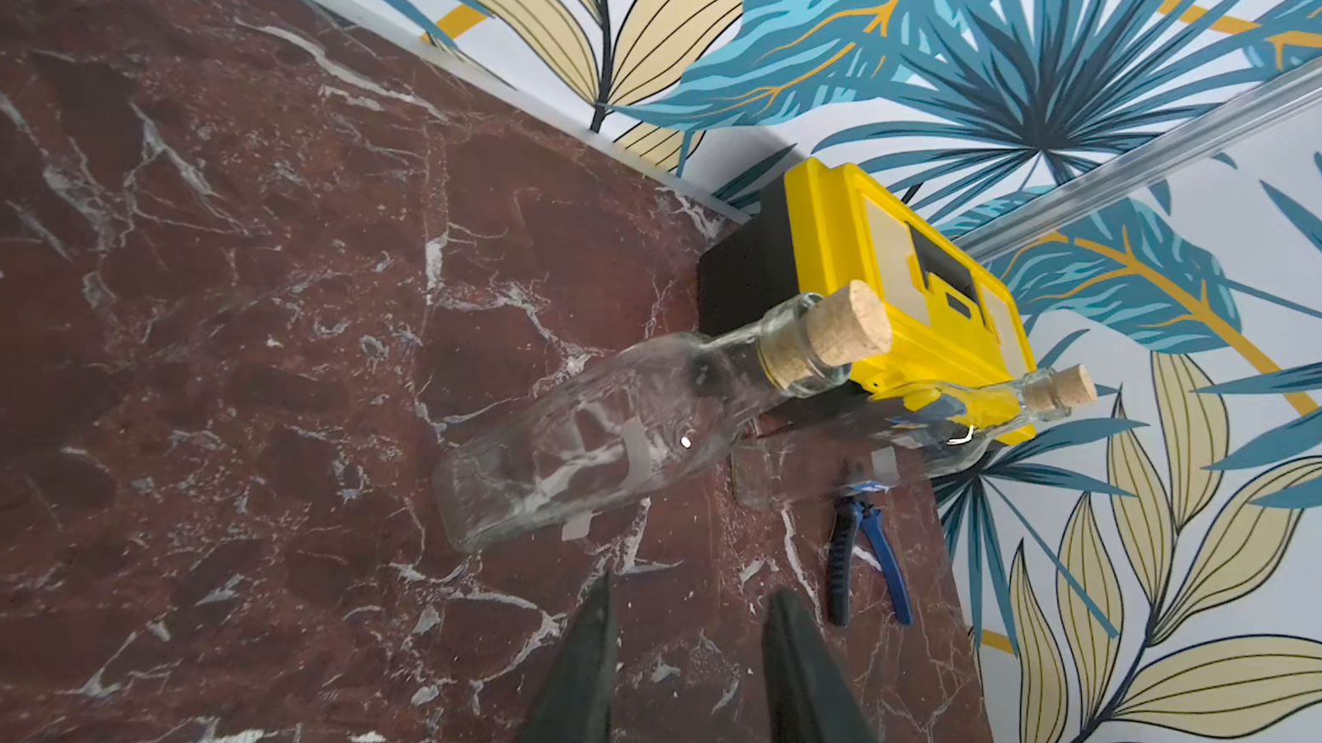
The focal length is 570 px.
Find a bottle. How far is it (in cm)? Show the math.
Location: (644, 420)
Edges: (633, 347), (690, 475)
Size in pixels = sqrt((690 - 633)**2 + (475 - 347)**2) = 140 px
True size ~ 5.1 cm
Distance from the camera = focal length * true size / size in pixels = 570 * 5.1 / 140 = 20.8 cm
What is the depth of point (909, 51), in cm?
53.8
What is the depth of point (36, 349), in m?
0.244
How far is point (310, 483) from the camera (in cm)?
29.2
